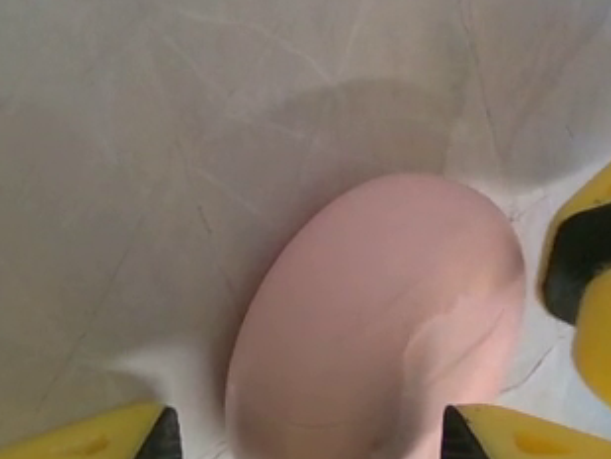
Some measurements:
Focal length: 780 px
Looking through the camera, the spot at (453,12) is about 0.11 meters away.
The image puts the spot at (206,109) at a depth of 0.08 meters.
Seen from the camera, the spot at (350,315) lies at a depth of 0.09 meters.
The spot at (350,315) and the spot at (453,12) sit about 0.05 meters from each other.
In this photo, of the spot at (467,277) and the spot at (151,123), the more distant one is the spot at (467,277).
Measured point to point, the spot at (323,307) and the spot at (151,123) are 0.03 meters apart.
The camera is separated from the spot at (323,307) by 0.09 meters.
